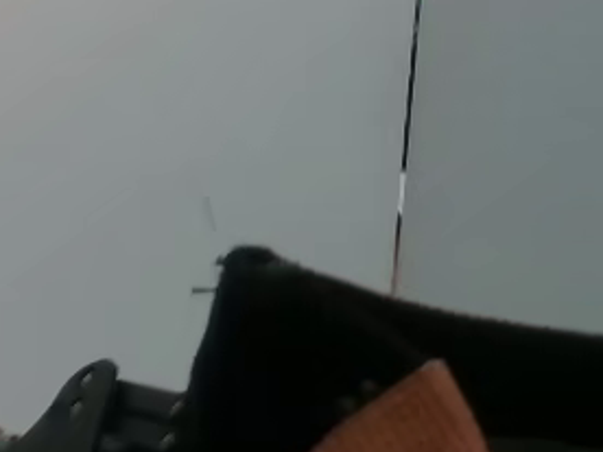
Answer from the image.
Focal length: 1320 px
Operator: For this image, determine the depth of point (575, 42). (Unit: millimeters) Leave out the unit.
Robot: 915
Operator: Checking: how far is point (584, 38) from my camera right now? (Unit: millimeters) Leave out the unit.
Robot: 910
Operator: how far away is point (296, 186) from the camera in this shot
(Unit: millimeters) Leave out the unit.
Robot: 998
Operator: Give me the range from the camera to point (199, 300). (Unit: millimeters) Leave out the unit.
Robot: 945
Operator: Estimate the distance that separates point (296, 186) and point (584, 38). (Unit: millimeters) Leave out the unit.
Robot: 241
